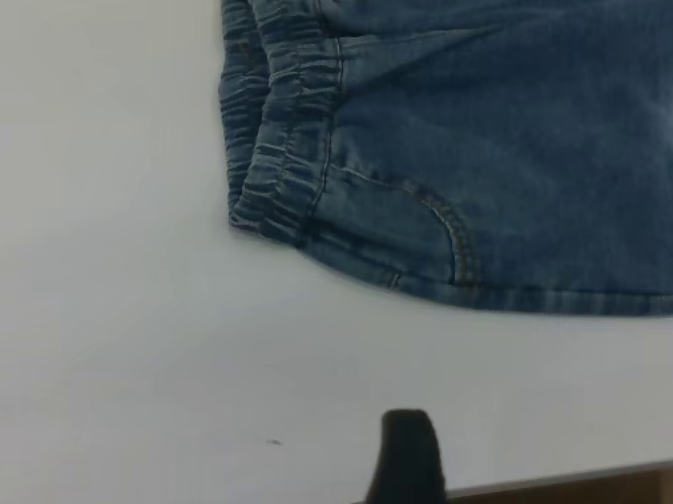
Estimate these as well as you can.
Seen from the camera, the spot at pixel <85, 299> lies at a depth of 18.2 inches.
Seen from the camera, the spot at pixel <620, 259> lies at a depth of 17.4 inches.
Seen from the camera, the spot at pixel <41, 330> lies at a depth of 17.8 inches.
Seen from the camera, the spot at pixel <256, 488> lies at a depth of 15.8 inches.
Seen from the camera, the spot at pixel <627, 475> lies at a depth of 16.0 inches.
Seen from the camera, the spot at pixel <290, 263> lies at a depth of 18.6 inches.
